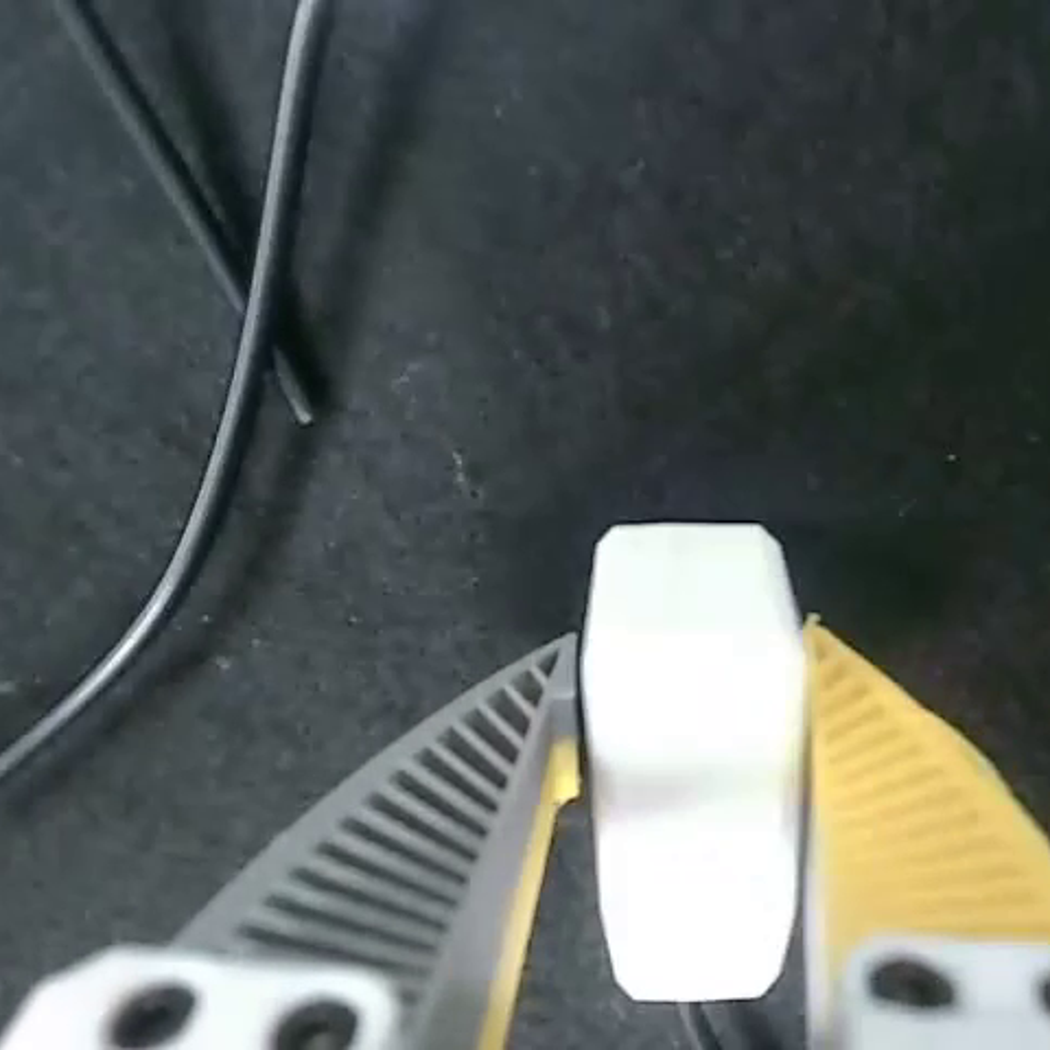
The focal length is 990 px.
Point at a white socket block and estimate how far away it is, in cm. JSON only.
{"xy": [694, 644], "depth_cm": 10.2}
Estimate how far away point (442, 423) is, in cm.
11.9
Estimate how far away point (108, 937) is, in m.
0.145
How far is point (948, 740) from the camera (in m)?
0.101
